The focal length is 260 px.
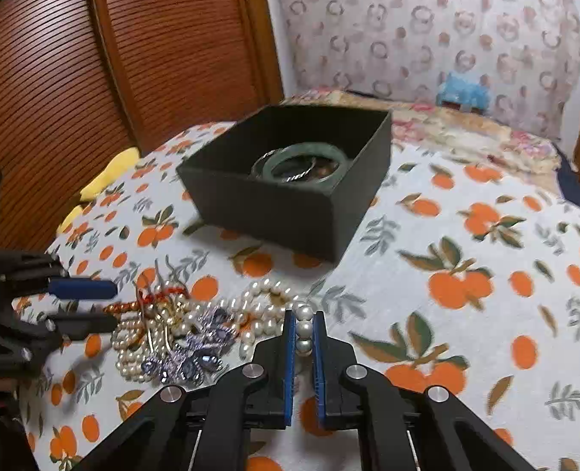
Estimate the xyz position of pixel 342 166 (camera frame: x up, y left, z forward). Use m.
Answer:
(0.056, -0.042, 0.206)

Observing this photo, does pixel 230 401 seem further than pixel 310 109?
No

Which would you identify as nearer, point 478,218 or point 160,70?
point 478,218

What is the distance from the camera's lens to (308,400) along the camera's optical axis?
0.11 meters

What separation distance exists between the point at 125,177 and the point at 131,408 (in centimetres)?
36.0

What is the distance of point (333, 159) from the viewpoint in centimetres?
22.8

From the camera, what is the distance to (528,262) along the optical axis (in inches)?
5.10

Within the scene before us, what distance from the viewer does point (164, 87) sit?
2.635 ft

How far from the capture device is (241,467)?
0.04 m

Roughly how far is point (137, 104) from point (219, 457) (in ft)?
3.33

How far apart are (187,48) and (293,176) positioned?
1008mm

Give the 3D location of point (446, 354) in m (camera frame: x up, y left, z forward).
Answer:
(-0.061, -0.080, 0.109)

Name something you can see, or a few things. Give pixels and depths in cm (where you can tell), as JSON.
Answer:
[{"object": "black box", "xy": [288, 206], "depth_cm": 14.7}, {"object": "pearl strand", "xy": [305, 328]}, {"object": "green bangle", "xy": [301, 161]}, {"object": "bed", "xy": [498, 223], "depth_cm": 15.9}]

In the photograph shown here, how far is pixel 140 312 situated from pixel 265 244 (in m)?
0.10

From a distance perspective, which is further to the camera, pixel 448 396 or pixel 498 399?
pixel 498 399

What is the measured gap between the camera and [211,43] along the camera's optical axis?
2.919 ft

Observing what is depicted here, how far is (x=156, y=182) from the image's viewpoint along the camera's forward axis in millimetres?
311

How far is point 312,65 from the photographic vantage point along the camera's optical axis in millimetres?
1884
